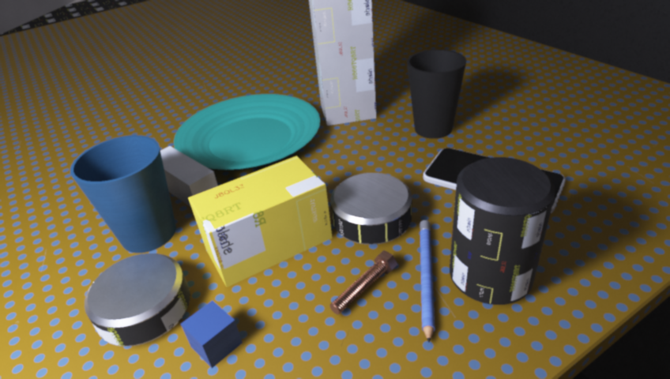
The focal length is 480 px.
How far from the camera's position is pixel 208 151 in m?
0.651

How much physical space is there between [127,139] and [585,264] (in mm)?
470

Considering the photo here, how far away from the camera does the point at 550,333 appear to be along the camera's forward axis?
0.392 metres

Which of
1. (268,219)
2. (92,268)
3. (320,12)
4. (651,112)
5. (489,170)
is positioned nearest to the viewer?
(489,170)

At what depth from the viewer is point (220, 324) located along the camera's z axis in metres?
0.388

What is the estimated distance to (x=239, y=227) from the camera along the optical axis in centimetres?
43.2

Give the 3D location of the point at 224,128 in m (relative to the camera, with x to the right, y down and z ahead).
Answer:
(-0.161, -0.089, 0.703)

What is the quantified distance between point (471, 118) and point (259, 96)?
0.316 m

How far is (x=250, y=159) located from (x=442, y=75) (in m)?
0.265

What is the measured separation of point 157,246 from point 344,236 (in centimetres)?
20.0

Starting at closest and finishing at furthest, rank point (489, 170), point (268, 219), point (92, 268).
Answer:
1. point (489, 170)
2. point (268, 219)
3. point (92, 268)

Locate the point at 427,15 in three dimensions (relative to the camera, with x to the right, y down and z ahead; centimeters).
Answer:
(19.6, -37.2, 102.6)

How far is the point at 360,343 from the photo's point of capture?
400 mm

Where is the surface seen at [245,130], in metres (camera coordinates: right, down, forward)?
(-0.129, -0.085, 0.692)

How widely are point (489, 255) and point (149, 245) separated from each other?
13.45 inches

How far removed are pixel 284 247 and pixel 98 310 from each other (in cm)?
17.0

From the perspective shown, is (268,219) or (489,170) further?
(268,219)

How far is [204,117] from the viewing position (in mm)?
708

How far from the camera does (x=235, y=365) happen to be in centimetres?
39.3

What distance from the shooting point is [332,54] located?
628 mm

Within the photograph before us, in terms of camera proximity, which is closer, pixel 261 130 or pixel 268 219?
pixel 268 219

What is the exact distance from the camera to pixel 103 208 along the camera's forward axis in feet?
1.524
